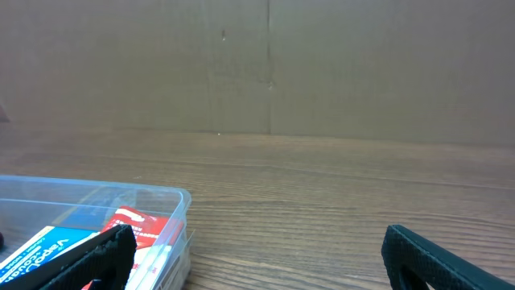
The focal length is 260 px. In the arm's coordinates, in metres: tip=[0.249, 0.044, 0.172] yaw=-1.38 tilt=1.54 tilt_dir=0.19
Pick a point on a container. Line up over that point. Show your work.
Container: pixel (43, 201)
Going straight down, the gripper lands: below the image
Error right in the image ≈ -0.265 m
Error up in the image ≈ 0.183 m
Image right, in the arm's axes = (cos(yaw), sin(yaw)) = (cos(-1.38), sin(-1.38)) = (0.190, -0.982)
Image up, in the arm's axes = (-sin(yaw), cos(yaw)) = (0.982, 0.190)
Move = error right · image right + error up · image up = -0.265 · (0.190, -0.982) + 0.183 · (0.982, 0.190) = (0.129, 0.295) m
New position = tip + move = (0.249, 0.044) + (0.129, 0.295) = (0.378, 0.339) m
Length of the move = √(0.129² + 0.295²) = 0.322 m
Lined up already (within 0.02 m)? 0.322 ≥ 0.02, so no
